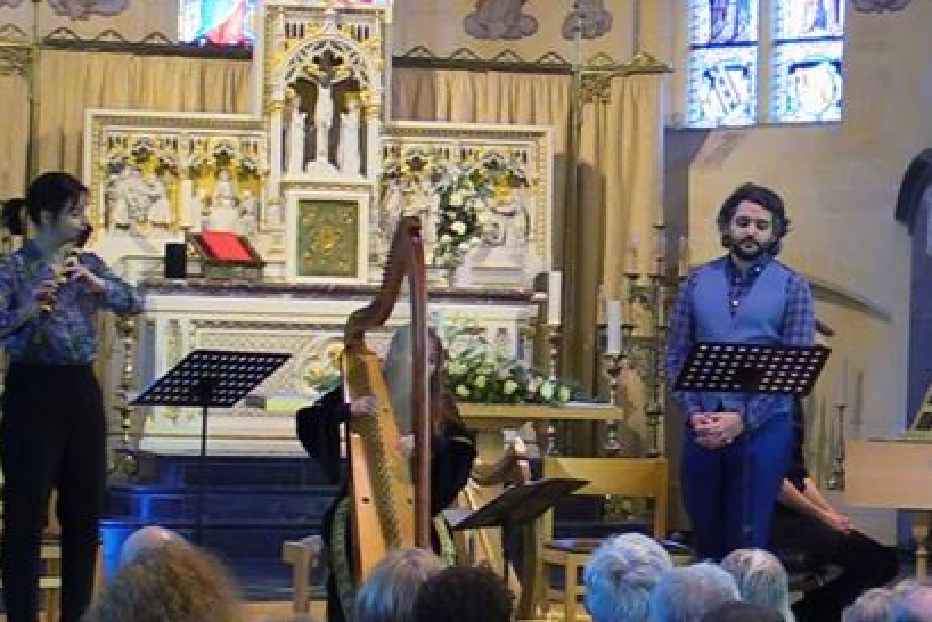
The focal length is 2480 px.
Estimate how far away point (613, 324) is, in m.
15.562
